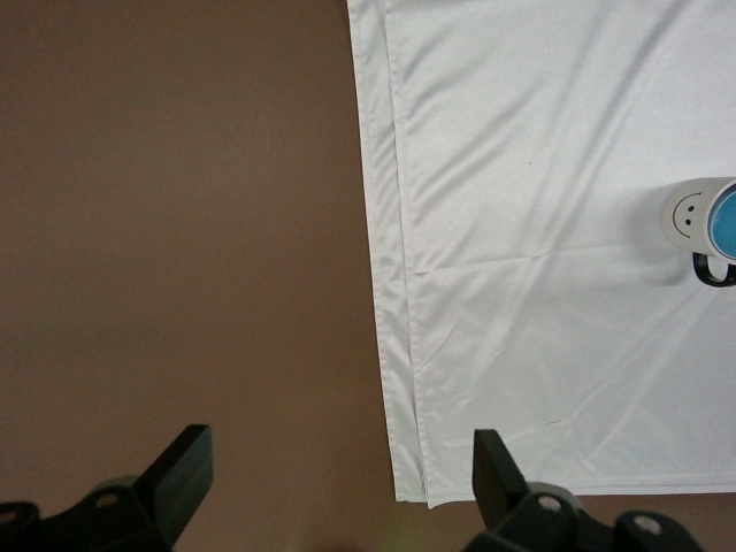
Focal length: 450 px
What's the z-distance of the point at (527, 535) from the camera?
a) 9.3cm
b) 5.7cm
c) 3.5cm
a) 9.3cm
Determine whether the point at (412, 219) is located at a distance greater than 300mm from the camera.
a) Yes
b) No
a) Yes
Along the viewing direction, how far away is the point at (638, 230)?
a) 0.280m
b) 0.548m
b) 0.548m
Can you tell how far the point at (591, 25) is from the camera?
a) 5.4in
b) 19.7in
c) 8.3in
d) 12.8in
b) 19.7in
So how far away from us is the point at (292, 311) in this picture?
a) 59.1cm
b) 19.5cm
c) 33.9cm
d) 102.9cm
a) 59.1cm
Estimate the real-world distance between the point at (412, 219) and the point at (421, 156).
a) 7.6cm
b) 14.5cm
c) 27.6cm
a) 7.6cm
